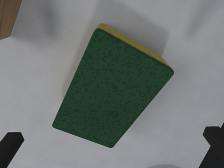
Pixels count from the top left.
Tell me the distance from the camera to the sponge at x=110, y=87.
0.106 m
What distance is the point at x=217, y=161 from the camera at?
1.294 m
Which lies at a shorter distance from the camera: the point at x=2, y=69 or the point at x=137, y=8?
the point at x=137, y=8
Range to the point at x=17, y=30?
0.118 m
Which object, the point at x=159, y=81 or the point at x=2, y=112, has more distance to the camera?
the point at x=2, y=112
